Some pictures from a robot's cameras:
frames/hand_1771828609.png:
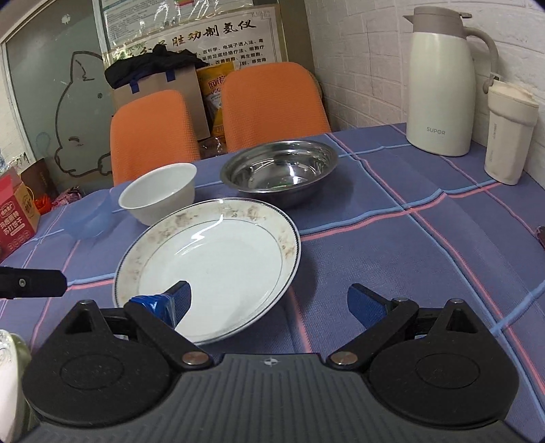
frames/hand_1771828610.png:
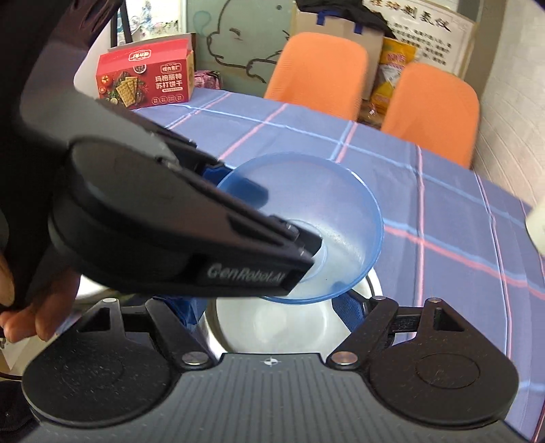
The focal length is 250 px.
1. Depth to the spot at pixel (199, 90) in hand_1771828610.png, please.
600 millimeters
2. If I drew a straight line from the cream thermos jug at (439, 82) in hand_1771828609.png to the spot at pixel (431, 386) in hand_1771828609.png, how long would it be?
442 millimeters
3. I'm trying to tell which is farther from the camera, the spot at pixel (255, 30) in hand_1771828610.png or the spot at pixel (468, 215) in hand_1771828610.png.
the spot at pixel (255, 30) in hand_1771828610.png
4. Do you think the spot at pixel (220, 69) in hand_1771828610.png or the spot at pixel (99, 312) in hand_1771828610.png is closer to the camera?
the spot at pixel (99, 312) in hand_1771828610.png
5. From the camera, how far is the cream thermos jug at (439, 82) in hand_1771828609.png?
302 millimeters
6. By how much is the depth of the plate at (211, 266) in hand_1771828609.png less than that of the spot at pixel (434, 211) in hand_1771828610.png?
106 millimeters
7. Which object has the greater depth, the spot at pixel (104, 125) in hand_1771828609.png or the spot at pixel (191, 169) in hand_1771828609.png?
the spot at pixel (104, 125) in hand_1771828609.png
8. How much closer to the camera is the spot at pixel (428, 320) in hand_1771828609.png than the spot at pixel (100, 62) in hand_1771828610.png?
321 millimeters
